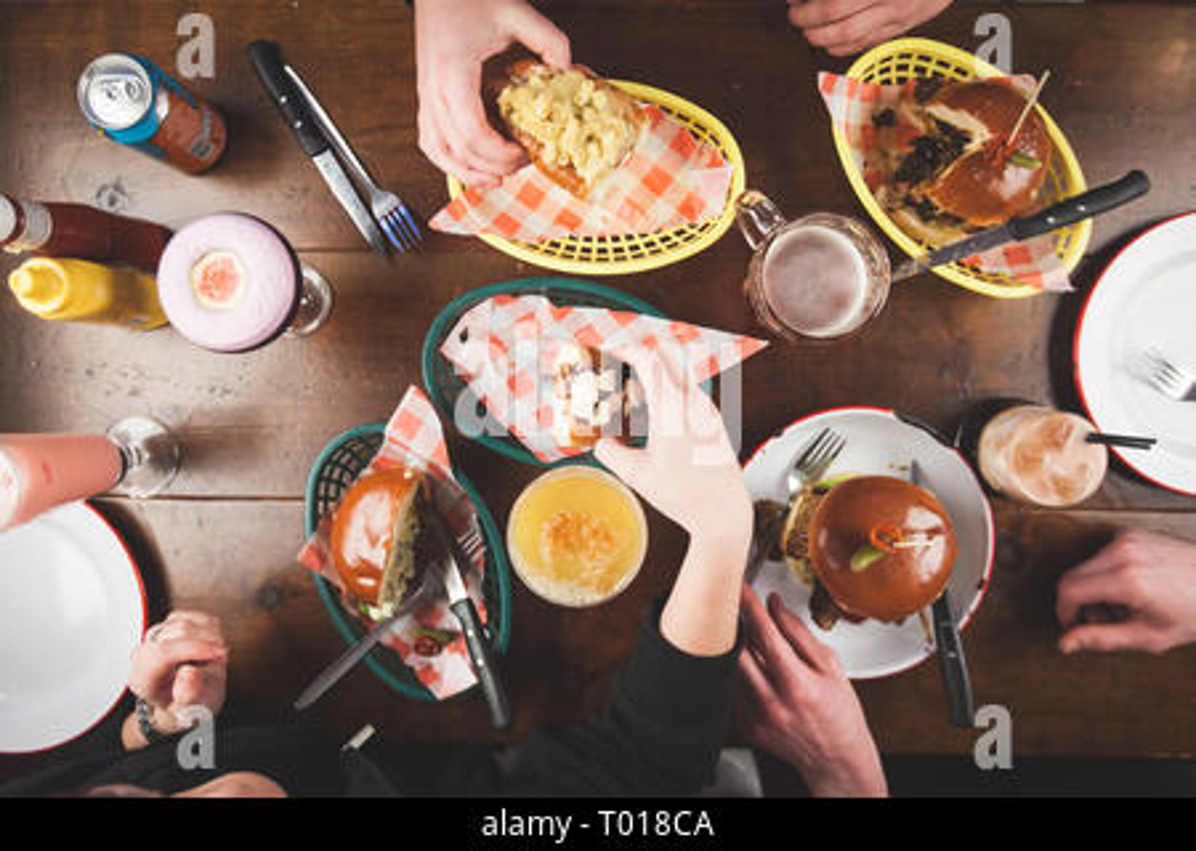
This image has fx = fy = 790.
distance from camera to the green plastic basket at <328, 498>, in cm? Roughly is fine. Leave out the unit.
67
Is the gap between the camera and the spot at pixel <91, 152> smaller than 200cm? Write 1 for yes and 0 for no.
1
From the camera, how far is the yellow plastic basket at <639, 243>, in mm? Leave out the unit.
669
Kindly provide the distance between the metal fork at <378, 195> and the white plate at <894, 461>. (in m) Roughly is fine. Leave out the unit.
0.48
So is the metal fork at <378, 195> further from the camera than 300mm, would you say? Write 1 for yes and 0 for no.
1
